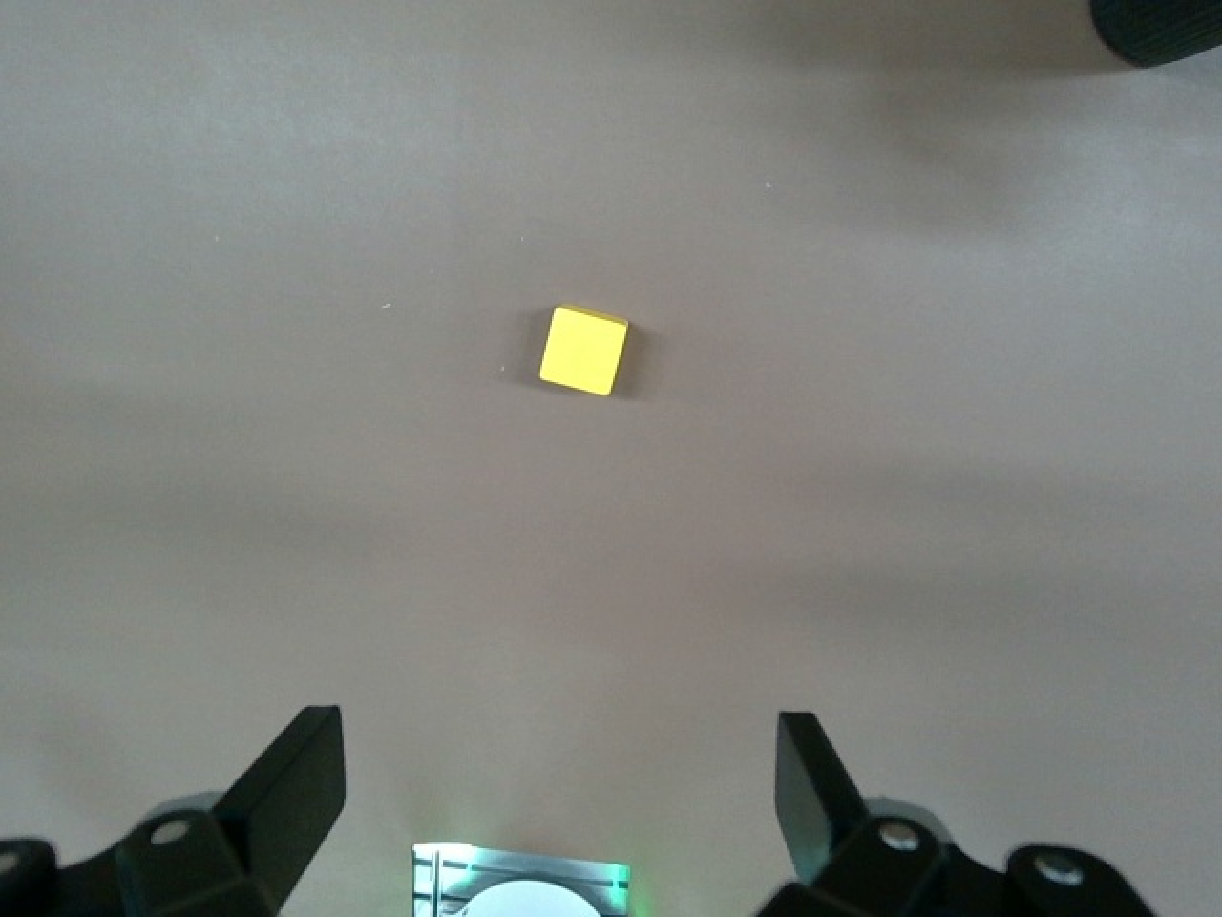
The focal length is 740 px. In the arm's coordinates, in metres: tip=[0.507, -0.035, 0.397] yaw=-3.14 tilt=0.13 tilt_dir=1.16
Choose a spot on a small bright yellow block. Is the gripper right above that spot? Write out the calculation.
Small bright yellow block: at (583, 348)
Going straight down, the gripper lands at: (624, 416)
Error right in the picture ≈ -0.025 m
Error up in the picture ≈ 0.054 m
Picture right, in the arm's axes = (cos(yaw), sin(yaw)) = (cos(-3.14), sin(-3.14)) = (-1.000, -0.002)
Picture up, in the arm's axes = (-sin(yaw), cos(yaw)) = (0.002, -1.000)
Move = error right × picture right + error up × picture up = -0.025 × (-1.000, -0.002) + 0.054 × (0.002, -1.000) = (0.025, -0.054) m
New position = tip + move = (0.507, -0.035) + (0.025, -0.054) = (0.532, -0.089) m
Length of the move = √(0.025² + (-0.054)²) = 0.060 m
Lined up (within 0.02 m)? 0.060 ≥ 0.02, so no
